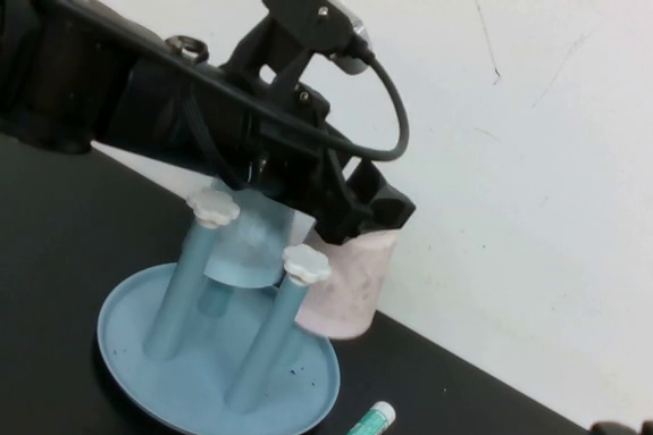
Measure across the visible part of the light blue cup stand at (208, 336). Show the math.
Real size ≈ 17.4 cm
Edges: (119, 284), (329, 408)
Size in the image = √((329 - 119)² + (408 - 284)²) = 244 px
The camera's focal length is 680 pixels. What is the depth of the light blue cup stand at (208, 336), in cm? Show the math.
Depth = focal length × real size / size in the image = 680 × 17.4 / 244 = 48.5 cm
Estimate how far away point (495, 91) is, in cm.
50.2
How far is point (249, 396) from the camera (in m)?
0.455
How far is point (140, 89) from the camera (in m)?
0.295
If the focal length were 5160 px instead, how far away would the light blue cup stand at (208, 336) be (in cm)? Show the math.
Depth = focal length × real size / size in the image = 5160 × 17.4 / 244 = 368.0 cm
